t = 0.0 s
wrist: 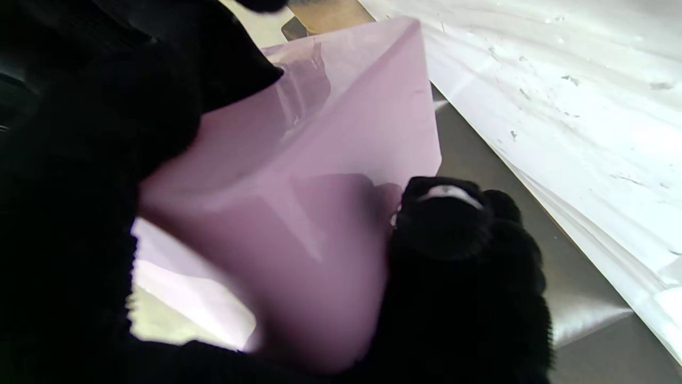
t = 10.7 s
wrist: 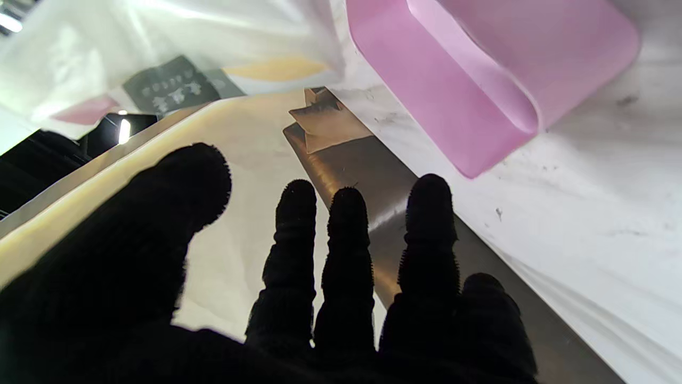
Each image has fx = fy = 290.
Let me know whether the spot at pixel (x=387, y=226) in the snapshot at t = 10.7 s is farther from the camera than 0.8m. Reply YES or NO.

NO

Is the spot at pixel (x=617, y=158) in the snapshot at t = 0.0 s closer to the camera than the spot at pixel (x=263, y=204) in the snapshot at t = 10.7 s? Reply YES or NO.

YES

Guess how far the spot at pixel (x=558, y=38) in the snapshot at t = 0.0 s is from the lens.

approximately 0.186m

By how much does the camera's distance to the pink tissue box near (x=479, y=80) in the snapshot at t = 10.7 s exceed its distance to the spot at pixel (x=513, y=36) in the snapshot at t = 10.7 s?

approximately 0.108m

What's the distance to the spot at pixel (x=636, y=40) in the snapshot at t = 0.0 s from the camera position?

approximately 0.140m

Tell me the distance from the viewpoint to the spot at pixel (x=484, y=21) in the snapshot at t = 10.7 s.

approximately 0.125m

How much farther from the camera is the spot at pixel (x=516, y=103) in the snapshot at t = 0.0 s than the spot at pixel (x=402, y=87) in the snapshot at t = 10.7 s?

0.051m

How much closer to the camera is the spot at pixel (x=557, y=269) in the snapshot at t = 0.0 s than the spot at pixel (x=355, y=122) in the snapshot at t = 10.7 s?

0.294m

